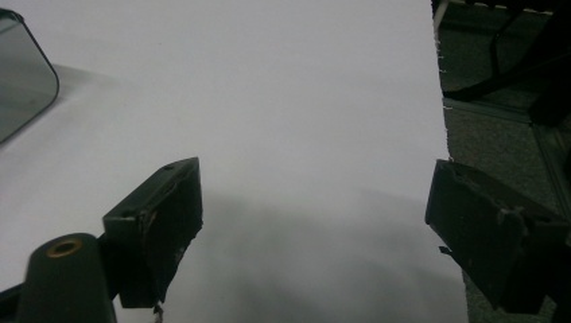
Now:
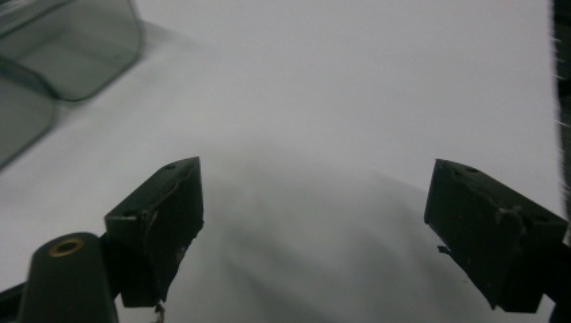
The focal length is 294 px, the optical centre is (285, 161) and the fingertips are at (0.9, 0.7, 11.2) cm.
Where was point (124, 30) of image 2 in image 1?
[39, 76]
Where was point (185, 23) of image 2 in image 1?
[103, 64]
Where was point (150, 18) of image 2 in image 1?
[64, 62]
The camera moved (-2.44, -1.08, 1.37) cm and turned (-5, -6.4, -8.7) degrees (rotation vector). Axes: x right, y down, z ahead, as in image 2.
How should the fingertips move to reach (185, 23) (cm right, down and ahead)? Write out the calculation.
Match in image 1: (103, 64)
Lens distortion: small
With the camera's turn undone = (103, 64) rotated by (5, 6.4, 8.7) degrees = (158, 17)
Shift in x = 158 - 185 = -27 px
Pixels from centre = 158 - 285 = -127 px
Depth = (focal length * move right - pixels from centre * move ahead) / shift = (294 * (-2.44) - (-127) * 1.37) / (-27) = (-717.36 - (-173.99)) / (-27) = -543.37 / (-27) = 20.1 cm
Right of the camera = (x - centre x) * depth / focal length = (185 - 285) * 20.1 / 294 = -6.8 cm
Down from the camera = (y - centre y) * depth / focal length = (23 - 161) * 20.1 / 294 = -9.4 cm
Offset = (right, down, depth) - fingertips = (-6.8, -9.4, 20.1) - (0.9, 0.7, 11.2) = (-7.7, -10.1, 8.9) cm
Between the fingers? no
